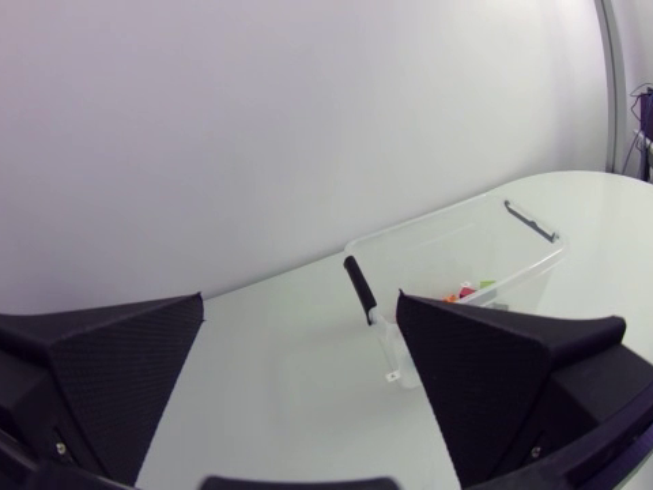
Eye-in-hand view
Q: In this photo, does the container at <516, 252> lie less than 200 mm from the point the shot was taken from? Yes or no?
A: No.
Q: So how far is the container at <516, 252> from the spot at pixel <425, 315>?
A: About 450 mm.
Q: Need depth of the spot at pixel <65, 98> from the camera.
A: About 411 mm.
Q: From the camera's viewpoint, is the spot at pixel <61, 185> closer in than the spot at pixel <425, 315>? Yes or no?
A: No.
